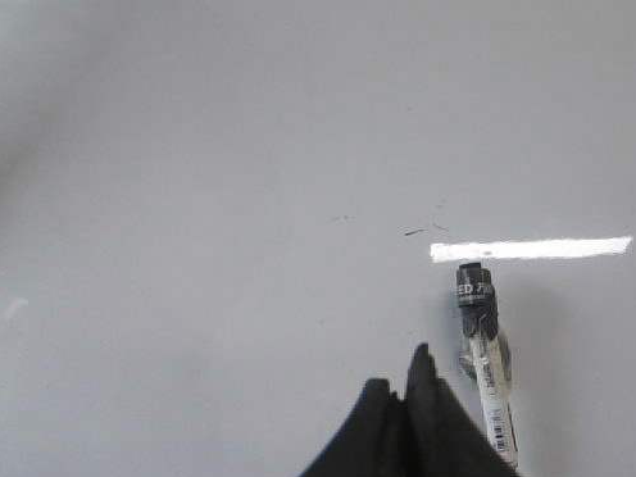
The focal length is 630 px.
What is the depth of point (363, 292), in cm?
36.9
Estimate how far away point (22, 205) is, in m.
0.367
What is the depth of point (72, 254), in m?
0.367
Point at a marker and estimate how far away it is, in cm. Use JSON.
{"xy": [489, 358], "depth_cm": 34.3}
